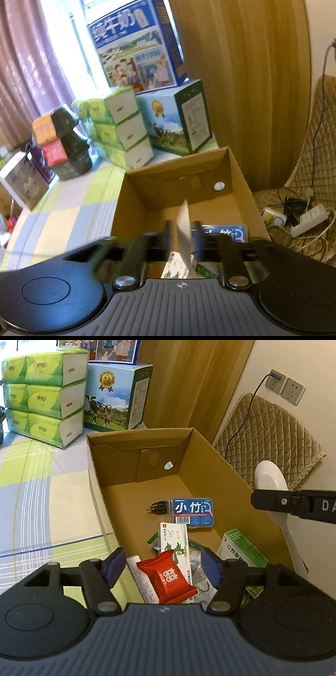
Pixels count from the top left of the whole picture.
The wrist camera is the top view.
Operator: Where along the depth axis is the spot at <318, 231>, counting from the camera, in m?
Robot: approximately 0.513 m
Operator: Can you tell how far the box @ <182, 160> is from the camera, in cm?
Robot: approximately 36.6 cm
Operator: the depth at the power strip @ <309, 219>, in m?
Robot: approximately 0.523 m
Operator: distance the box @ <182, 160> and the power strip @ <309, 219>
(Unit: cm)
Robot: approximately 51.6 cm
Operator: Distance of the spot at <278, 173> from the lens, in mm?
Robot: approximately 850 mm
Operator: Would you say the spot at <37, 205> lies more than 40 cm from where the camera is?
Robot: yes
